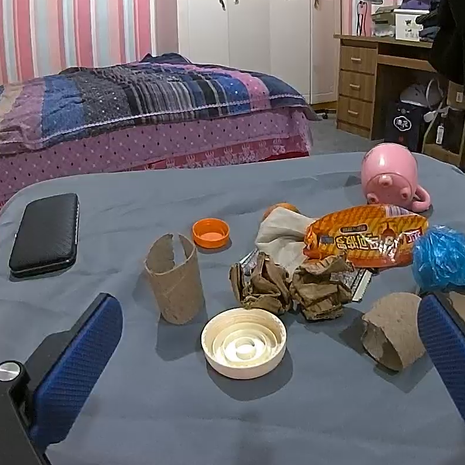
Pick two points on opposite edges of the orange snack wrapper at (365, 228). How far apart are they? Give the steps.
True size ≈ 6.4 cm
Opposite edges: (365, 205), (365, 268)
Apparent size = 268 - 205 = 63 px
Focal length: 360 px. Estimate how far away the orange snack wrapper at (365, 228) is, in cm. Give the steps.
Distance from the camera = focal length × true size / apparent size = 360 × 6.4 / 63 = 36.6 cm
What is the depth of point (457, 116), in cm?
196.0
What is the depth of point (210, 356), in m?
0.232
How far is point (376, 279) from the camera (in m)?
0.332
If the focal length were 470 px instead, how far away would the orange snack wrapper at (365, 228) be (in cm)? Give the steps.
Distance from the camera = focal length × true size / apparent size = 470 × 6.4 / 63 = 47.7 cm
